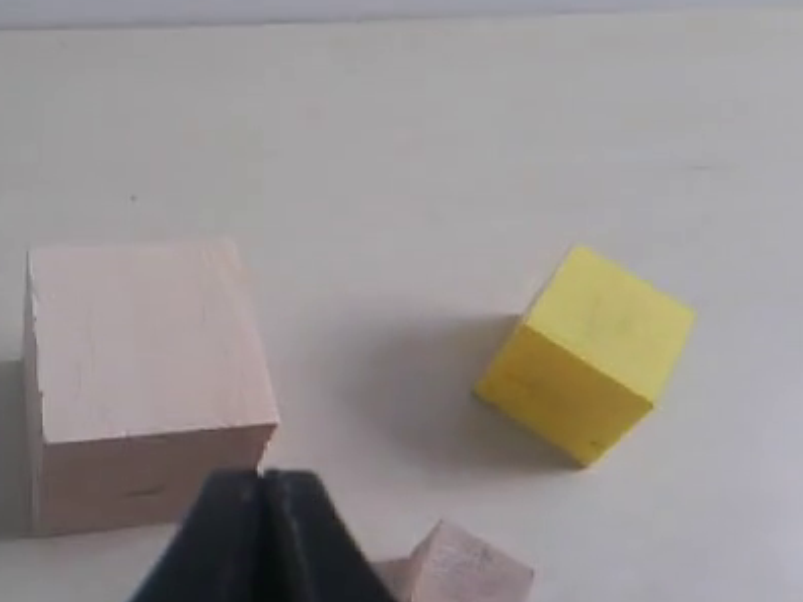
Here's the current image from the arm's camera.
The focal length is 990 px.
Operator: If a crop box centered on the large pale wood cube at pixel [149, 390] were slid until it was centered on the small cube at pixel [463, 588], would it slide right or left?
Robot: right
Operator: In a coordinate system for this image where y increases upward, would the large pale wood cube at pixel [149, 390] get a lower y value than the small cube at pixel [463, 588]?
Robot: no
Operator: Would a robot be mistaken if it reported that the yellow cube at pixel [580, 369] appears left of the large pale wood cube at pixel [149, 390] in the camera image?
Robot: yes
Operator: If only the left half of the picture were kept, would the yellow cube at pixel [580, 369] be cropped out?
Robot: yes
